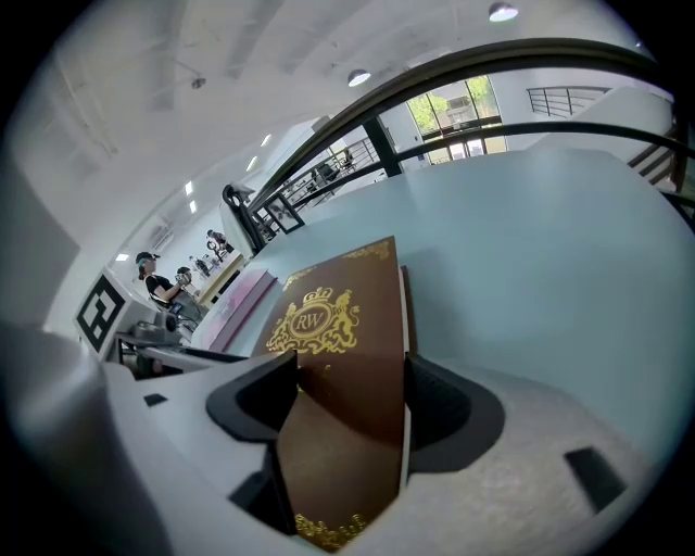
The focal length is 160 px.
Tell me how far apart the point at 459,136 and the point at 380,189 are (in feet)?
1.03

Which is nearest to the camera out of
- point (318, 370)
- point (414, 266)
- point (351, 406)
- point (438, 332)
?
point (351, 406)

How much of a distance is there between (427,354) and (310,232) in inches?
17.82

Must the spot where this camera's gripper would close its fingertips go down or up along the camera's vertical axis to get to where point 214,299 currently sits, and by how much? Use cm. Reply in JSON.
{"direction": "down", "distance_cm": 16.2}

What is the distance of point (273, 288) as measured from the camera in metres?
0.35

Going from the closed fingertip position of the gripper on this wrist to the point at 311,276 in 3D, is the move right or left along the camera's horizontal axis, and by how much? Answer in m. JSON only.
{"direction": "left", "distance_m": 0.029}

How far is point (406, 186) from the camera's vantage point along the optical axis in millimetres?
363

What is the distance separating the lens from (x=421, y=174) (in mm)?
373

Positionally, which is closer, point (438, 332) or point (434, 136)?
point (438, 332)

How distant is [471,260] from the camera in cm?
14.7

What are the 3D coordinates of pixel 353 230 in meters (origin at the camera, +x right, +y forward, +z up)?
(0.007, 0.336, 0.087)

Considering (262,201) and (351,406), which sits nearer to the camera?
(351,406)

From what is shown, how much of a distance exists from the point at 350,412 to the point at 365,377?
0.79 inches

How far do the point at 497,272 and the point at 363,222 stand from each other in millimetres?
269

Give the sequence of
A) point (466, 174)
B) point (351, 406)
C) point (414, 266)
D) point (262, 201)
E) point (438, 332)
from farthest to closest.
point (262, 201) > point (466, 174) > point (414, 266) > point (438, 332) > point (351, 406)

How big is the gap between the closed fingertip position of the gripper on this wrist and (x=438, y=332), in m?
0.08

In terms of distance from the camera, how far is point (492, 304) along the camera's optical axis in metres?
0.11

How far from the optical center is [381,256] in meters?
0.12

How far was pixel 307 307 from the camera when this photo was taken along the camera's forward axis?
0.419 ft

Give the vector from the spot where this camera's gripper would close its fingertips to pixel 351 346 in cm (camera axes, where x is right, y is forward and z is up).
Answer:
(0.8, -1.1, 0.7)

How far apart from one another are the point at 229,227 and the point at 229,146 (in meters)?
2.99

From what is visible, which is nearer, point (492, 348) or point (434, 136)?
point (492, 348)

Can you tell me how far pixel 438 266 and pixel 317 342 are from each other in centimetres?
14.4

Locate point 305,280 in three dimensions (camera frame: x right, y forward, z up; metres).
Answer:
(-0.042, 0.149, -0.008)

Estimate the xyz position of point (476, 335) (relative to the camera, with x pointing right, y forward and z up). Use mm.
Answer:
(98, 104, -49)

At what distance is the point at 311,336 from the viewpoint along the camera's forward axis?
0.365 ft

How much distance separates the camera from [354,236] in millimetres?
316
